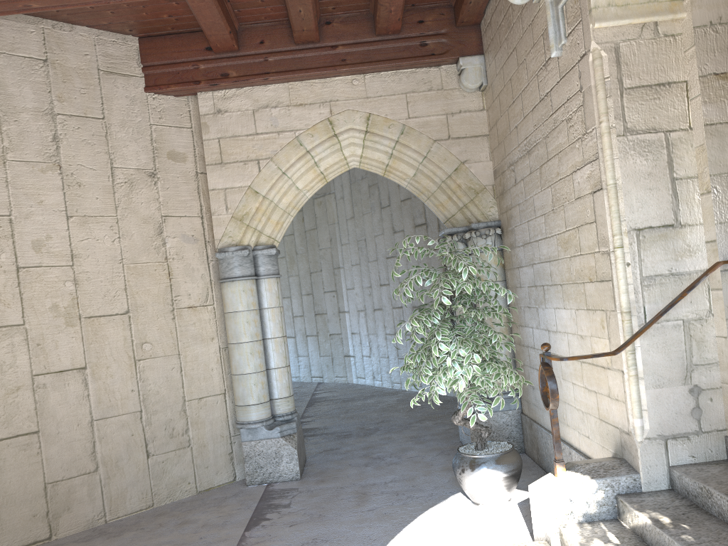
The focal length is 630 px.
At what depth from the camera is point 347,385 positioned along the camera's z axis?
945cm

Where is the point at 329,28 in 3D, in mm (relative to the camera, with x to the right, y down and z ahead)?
(-250, -1980, 4559)

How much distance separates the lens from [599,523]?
8.82 feet

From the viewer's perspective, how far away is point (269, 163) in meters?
4.69

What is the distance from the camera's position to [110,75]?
173 inches

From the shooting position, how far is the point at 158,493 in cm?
439

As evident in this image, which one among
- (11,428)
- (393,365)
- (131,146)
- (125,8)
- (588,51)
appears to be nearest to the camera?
(588,51)

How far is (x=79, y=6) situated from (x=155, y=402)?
2.53 meters

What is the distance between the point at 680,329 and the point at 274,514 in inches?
102

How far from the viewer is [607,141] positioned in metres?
2.71

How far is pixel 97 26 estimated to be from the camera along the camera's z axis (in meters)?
4.31

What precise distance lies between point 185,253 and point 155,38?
1553 millimetres

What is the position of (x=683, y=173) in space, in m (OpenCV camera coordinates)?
(1.38, -0.56, 2.71)

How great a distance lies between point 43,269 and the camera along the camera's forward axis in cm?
400

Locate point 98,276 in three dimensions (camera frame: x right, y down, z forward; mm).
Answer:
(-1782, -175, 4226)

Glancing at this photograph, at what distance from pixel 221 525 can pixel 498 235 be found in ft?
9.00

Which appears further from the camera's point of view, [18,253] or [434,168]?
[434,168]

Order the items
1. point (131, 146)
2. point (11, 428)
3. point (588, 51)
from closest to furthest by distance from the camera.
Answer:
point (588, 51)
point (11, 428)
point (131, 146)

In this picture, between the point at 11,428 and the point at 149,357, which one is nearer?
the point at 11,428

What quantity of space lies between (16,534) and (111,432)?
0.79 metres

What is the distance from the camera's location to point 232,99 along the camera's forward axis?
4680 mm

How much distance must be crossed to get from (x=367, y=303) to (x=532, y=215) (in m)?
5.28

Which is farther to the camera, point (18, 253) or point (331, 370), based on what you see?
point (331, 370)
